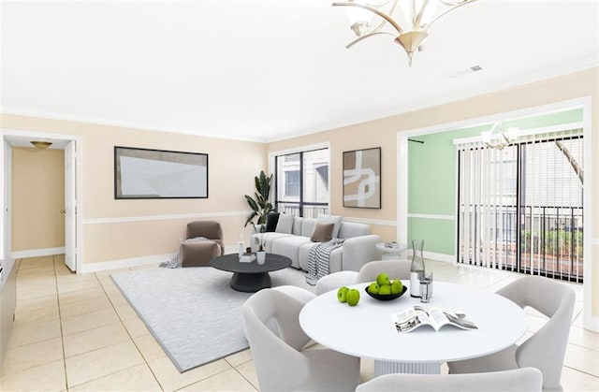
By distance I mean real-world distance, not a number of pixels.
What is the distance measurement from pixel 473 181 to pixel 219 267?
4.44 metres

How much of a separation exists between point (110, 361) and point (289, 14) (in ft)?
9.66

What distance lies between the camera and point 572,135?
445 cm

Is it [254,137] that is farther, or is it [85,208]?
[254,137]

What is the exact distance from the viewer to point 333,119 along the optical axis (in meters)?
5.55

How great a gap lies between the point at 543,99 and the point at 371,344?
351 centimetres

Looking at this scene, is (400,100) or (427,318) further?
(400,100)

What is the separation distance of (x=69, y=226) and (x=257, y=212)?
3449 mm

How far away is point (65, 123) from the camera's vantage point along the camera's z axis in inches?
199

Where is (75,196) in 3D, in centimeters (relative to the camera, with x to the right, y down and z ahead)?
(-369, 2, 524)

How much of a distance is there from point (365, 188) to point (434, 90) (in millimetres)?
1905

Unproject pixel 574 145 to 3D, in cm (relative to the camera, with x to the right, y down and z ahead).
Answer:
(384, -71, 446)

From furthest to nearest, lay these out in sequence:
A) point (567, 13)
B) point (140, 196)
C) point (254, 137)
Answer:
point (254, 137) → point (140, 196) → point (567, 13)

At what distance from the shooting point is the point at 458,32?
2.54 m

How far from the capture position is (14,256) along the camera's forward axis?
243 inches

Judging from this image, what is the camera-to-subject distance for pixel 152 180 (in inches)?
233

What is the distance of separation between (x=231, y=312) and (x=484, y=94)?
3.89m

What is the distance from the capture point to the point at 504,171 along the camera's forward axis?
204 inches

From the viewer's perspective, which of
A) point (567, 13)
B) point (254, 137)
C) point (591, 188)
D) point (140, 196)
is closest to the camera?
point (567, 13)

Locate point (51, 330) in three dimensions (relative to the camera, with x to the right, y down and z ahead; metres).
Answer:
(-2.37, 1.29, 3.04)

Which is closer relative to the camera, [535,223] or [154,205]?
[535,223]

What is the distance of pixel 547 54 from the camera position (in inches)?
116

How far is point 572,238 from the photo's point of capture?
453cm
